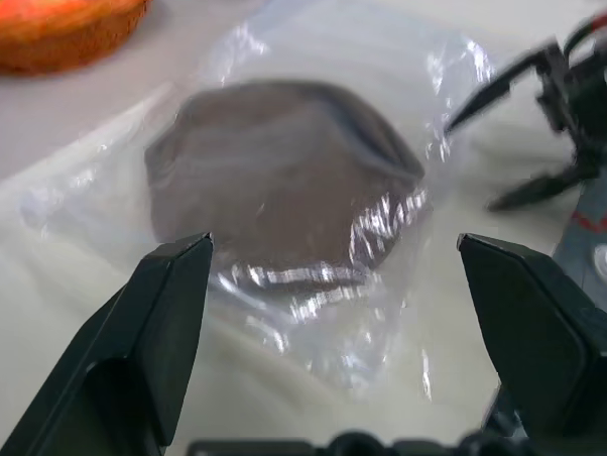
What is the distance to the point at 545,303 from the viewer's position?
0.221 feet

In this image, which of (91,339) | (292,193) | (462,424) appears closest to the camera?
(91,339)

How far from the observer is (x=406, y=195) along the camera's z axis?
0.300 meters

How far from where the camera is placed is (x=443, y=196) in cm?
30.0

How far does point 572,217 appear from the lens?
0.290 m

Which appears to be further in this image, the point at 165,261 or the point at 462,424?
the point at 462,424

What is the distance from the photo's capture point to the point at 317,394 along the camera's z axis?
0.688 feet

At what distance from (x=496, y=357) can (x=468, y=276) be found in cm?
2.3

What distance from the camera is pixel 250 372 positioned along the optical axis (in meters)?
0.216

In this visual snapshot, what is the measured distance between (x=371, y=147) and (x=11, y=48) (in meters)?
0.336

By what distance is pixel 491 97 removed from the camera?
289 millimetres

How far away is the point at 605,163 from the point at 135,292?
0.953ft

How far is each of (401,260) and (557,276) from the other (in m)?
0.194

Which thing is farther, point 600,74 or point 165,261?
point 600,74

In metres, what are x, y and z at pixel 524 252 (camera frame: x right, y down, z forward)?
(0.045, 0.005, 0.080)

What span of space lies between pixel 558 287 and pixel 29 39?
441 mm

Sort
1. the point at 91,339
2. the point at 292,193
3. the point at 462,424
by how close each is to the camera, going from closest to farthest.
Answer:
1. the point at 91,339
2. the point at 462,424
3. the point at 292,193

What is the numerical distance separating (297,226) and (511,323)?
19.5 cm

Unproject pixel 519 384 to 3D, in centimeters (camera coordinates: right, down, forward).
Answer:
(4.1, 3.0, 7.5)

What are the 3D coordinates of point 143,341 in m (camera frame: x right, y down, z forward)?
(-0.024, 0.017, 0.060)

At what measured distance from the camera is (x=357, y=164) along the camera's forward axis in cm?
30.2

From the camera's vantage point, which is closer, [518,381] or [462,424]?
[518,381]

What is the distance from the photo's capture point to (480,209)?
0.958ft
